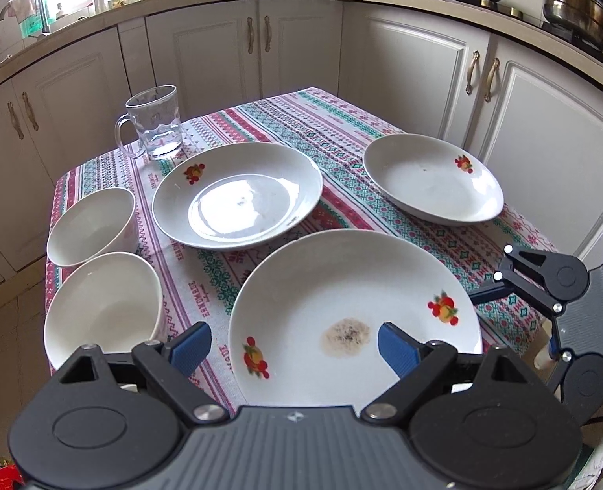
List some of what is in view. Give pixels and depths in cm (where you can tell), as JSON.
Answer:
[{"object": "glass mug", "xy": [155, 122]}, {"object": "striped tablecloth", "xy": [259, 122], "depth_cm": 47.5}, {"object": "brown stain", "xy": [353, 323], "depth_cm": 22.5}]

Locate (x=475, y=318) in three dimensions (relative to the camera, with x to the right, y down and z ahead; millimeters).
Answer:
(133, 55, 191)

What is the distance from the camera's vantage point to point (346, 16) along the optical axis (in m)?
0.915

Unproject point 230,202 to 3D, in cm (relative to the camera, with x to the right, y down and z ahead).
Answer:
(-8.0, -4.8, 32.0)

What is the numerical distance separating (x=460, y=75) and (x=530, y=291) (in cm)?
81.2

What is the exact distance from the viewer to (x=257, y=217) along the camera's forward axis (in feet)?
0.993

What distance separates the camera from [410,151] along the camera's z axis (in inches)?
15.04

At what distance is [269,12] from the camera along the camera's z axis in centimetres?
79.7

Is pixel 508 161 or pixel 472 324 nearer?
pixel 472 324

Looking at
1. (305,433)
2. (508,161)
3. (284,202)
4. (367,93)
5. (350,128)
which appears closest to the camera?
(305,433)

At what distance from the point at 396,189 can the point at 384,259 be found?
0.450 feet

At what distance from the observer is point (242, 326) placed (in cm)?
19.9

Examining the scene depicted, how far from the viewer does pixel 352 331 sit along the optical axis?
22.0 centimetres

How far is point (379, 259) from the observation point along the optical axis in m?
0.250

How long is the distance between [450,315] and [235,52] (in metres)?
1.042

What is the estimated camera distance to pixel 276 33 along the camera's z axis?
34.42 inches

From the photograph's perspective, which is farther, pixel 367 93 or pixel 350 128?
pixel 367 93

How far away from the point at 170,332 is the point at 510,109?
932 millimetres
